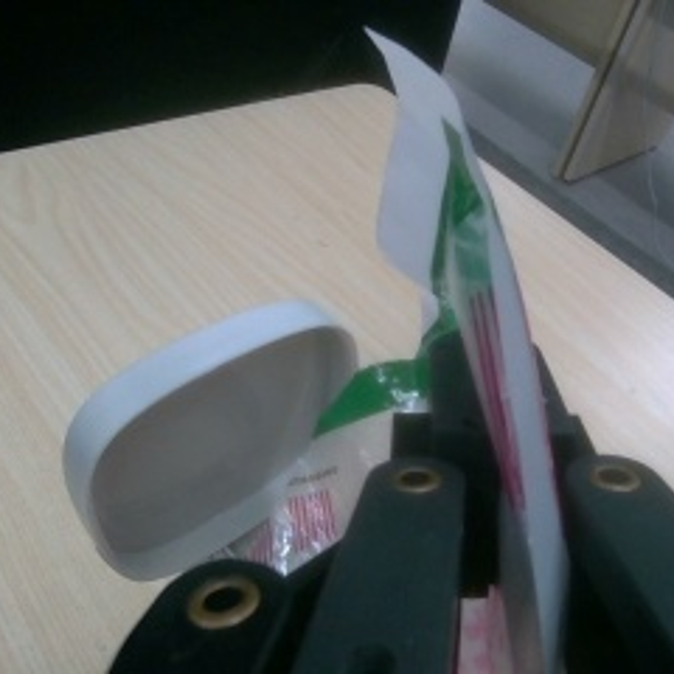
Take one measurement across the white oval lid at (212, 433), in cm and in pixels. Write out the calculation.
Physical span ≈ 7.2 cm
Opposite edges: (83, 516), (356, 342)
Span in pixels = √((356 - 83)² + (516 - 342)²) = 324 px
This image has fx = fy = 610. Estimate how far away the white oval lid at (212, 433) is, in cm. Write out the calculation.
Distance from the camera = focal length · physical span / span in pixels = 610 · 7.2 / 324 = 13.6 cm
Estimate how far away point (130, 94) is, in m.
0.79
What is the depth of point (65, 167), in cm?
42.5
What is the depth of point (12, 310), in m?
0.34
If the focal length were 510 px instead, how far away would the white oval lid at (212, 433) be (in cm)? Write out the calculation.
Distance from the camera = focal length · physical span / span in pixels = 510 · 7.2 / 324 = 11.3 cm
